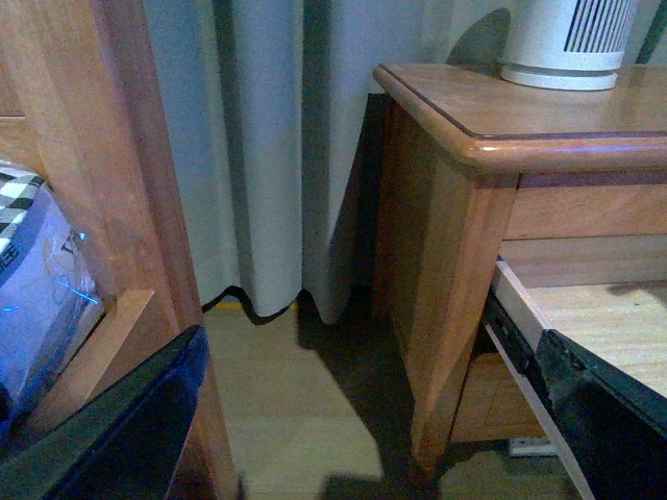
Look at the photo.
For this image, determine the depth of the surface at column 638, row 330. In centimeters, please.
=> Around 35.2 cm.
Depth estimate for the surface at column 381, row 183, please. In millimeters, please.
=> Close to 704 mm.
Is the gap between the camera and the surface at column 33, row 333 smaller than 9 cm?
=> no
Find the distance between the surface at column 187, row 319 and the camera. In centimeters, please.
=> The surface at column 187, row 319 sits about 37.8 cm away.
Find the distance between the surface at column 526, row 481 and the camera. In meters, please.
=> I'd estimate 0.579 m.
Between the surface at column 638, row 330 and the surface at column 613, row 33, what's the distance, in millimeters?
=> About 328 mm apart.
